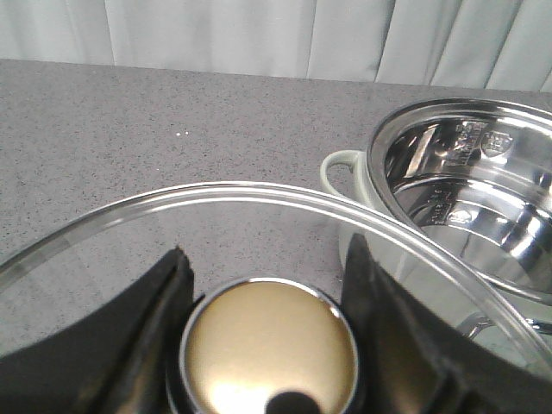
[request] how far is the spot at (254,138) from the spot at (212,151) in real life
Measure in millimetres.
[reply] 63 mm or so.
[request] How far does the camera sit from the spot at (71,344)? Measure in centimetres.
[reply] The spot at (71,344) sits about 7.2 cm away.
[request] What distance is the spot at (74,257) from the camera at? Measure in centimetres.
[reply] Roughly 39.3 cm from the viewpoint.
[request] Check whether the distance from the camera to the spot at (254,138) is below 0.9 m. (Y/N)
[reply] Y
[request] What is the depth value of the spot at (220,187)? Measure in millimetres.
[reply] Depth: 199 mm.
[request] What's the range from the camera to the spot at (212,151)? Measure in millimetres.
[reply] Somewhere near 553 mm.
